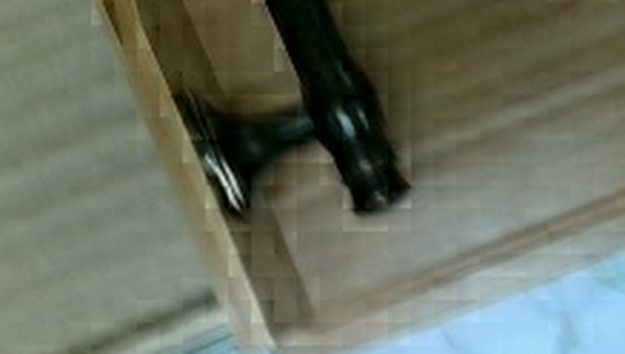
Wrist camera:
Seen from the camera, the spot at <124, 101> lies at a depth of 42.3cm.
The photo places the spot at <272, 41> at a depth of 41.0cm.
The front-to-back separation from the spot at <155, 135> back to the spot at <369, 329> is 8.0cm.
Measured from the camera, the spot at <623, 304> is 39.4cm away.
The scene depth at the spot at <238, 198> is 32.2cm.
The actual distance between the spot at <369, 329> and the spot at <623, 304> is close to 11.7cm.
